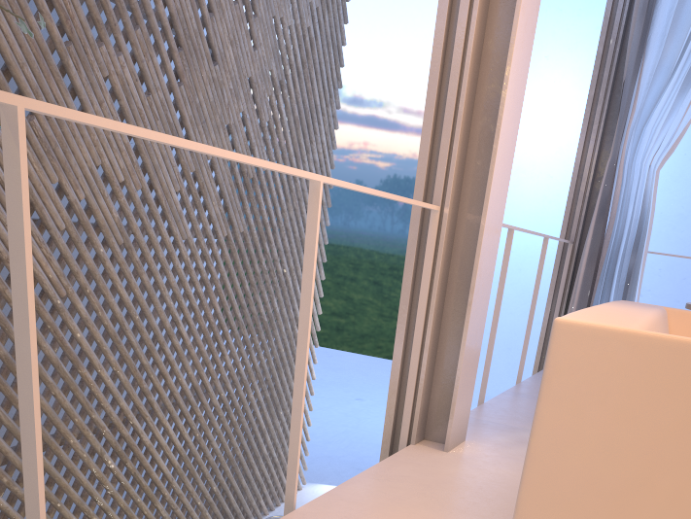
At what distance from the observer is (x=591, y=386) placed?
1.16 meters

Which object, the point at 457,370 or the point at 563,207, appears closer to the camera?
the point at 457,370

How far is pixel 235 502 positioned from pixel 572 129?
21.1ft

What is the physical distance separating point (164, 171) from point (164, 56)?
40cm

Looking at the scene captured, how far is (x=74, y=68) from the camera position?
3141 mm

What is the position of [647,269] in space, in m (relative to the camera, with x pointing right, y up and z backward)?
(3.28, -0.09, -9.26)

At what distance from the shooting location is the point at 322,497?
1340mm

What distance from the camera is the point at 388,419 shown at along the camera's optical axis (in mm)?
1815

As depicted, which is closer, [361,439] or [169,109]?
[169,109]

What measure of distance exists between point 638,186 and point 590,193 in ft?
0.60

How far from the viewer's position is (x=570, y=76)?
31.8 feet

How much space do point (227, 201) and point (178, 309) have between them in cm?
61

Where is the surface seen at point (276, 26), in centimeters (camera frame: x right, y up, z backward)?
(-33, 106, -481)

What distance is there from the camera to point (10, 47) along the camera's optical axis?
2.86 m

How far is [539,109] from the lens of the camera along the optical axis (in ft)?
32.1

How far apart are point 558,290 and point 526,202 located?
21.1 feet

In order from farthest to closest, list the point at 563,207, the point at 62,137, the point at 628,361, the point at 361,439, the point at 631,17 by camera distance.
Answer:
the point at 563,207 → the point at 361,439 → the point at 631,17 → the point at 62,137 → the point at 628,361

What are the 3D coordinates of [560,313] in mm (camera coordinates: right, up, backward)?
(895, -206, -3509)

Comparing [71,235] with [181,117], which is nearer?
[71,235]

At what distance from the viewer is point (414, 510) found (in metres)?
1.32

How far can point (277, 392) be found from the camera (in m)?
5.42

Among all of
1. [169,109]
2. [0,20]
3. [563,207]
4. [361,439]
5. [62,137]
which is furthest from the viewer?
[563,207]

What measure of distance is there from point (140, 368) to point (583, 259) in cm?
194
